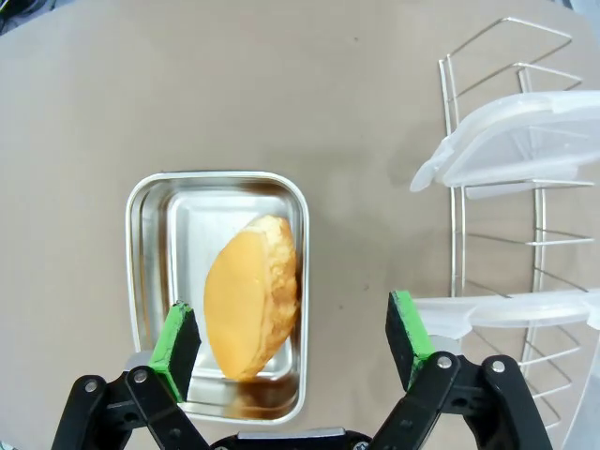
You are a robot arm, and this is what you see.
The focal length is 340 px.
Query: need distance point 565,189 to point 417,28
A. 8.8 cm
B. 13.4 cm
C. 31.4 cm
D. 20.5 cm
Result: D. 20.5 cm
Query: Quick check: how far is point 339,268 from point 219,97?
A. 36.2 cm
B. 17.6 cm
Result: B. 17.6 cm
Query: How far is point 79,183 from me, looking through this camera?
A. 12.0 cm
B. 7.7 cm
C. 28.6 cm
D. 18.5 cm
Result: C. 28.6 cm
